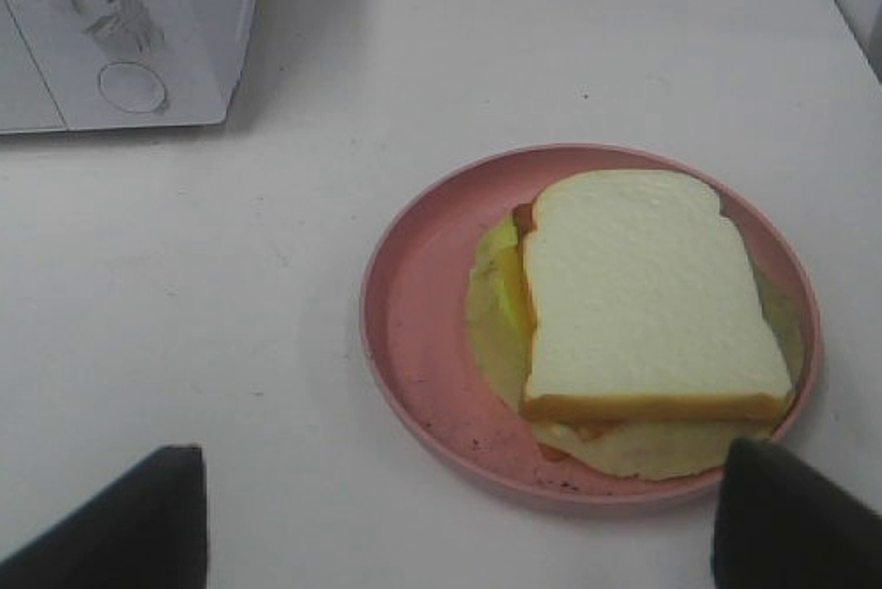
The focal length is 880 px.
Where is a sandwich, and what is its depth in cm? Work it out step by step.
Pixel: (621, 328)
Opposite edges: (540, 193), (719, 463)
Apparent size = √((719 − 540)² + (463 − 193)²) = 324 px
Physical size ≈ 14.4 cm
Depth = focal length × physical size ÷ apparent size = 880 × 14.4 ÷ 324 = 39.1 cm
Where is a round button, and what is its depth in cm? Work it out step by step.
Pixel: (133, 89)
Opposite edges: (99, 87), (165, 87)
Apparent size = 165 − 99 = 66 px
Physical size ≈ 3.6 cm
Depth = focal length × physical size ÷ apparent size = 880 × 3.6 ÷ 66 = 48.0 cm
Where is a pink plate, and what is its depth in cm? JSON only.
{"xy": [428, 374], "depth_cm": 41.0}
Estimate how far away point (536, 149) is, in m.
0.476
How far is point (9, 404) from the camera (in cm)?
41.9
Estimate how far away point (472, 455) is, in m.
0.383
